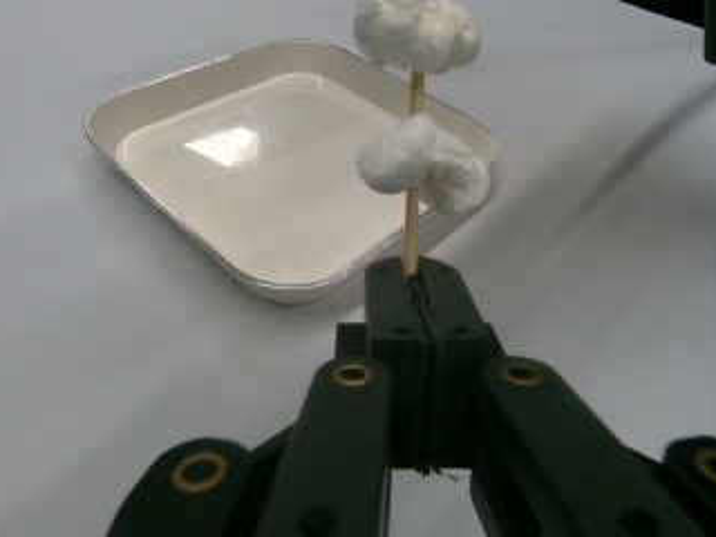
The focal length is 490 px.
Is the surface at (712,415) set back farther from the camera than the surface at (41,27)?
no

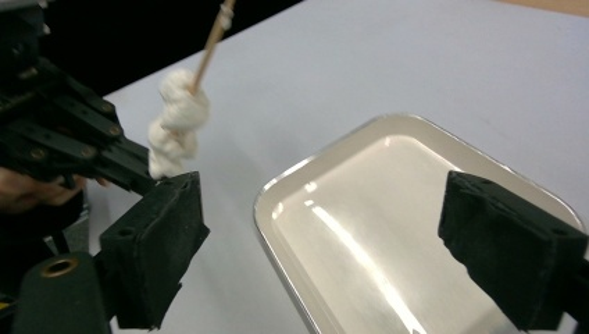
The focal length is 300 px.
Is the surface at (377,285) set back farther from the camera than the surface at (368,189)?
no

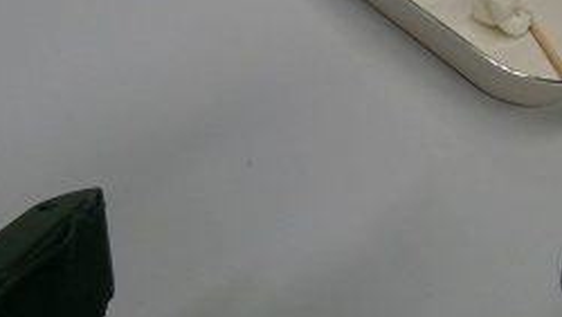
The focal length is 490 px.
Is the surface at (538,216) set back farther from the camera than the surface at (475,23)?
no

